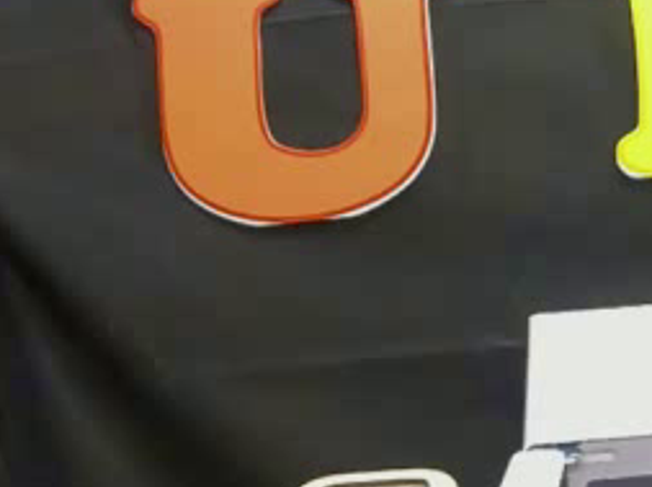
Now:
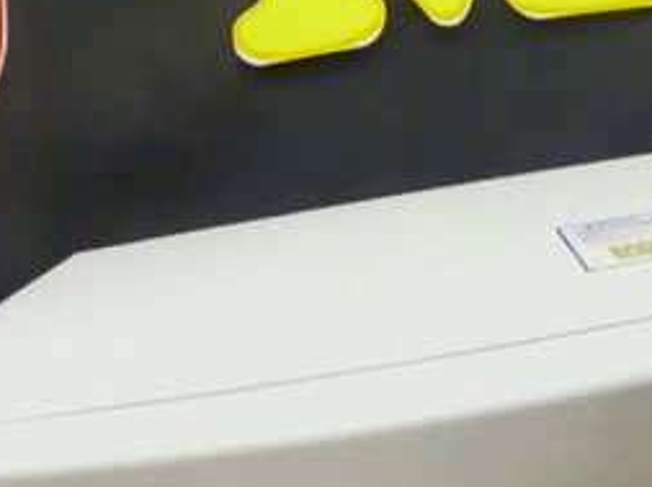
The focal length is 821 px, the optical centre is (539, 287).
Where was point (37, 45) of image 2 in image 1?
[450, 136]
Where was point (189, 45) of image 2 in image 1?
[575, 153]
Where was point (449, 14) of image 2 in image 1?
out of view
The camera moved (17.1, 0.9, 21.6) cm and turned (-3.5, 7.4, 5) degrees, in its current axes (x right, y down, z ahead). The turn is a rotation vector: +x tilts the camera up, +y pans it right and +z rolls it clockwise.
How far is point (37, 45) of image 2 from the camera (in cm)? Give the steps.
Same point in image 1: (450, 136)
Lens distortion: too large to triangulate
Estimated depth ≈ 47.4 cm
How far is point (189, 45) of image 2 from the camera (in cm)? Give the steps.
Same point in image 1: (575, 153)
Lens distortion: too large to triangulate
Estimated depth ≈ 50.4 cm
